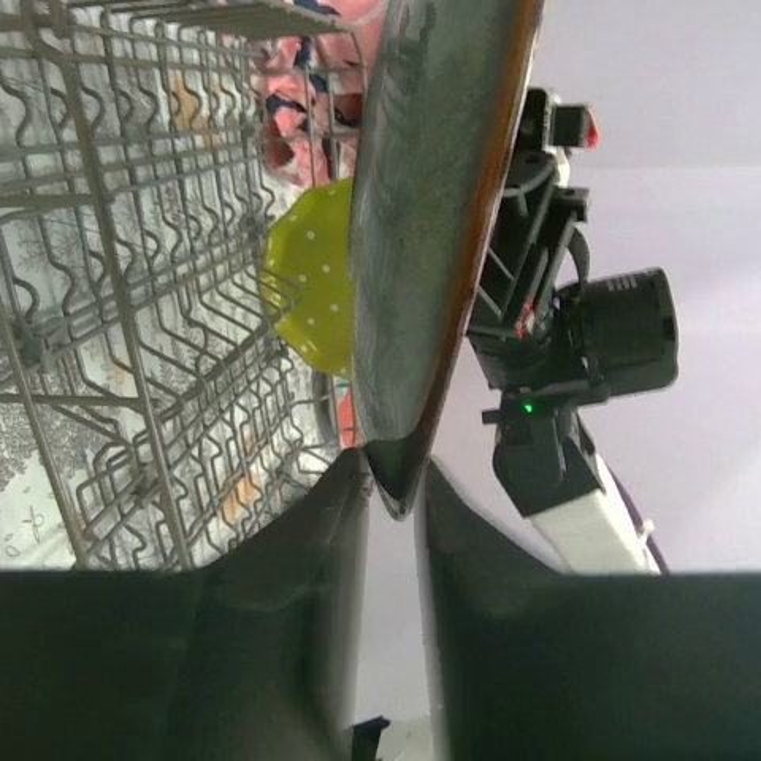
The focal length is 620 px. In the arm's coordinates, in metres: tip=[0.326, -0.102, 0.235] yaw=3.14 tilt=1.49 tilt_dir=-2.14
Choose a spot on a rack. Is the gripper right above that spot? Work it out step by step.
Rack: pixel (48, 237)
Going straight down, the gripper lands: left of the picture
Error right in the picture: about 0.129 m
Error up in the picture: about 0.114 m
Picture right, in the arm's axes = (cos(yaw), sin(yaw)) = (cos(3.14), sin(3.14)) = (-1.000, 0.002)
Picture up, in the arm's axes = (-sin(yaw), cos(yaw)) = (-0.002, -1.000)
Move = error right * picture right + error up * picture up = 0.129 * (-1.000, 0.002) + 0.114 * (-0.002, -1.000) = (-0.129, -0.114) m
Goal = tip + move = (0.326, -0.102) + (-0.129, -0.114) = (0.197, -0.216) m
Distance to move = sqrt((-0.129)^2 + (-0.114)^2) = 0.172 m
Lined up (within 0.02 m)? 0.172 >= 0.02, so no
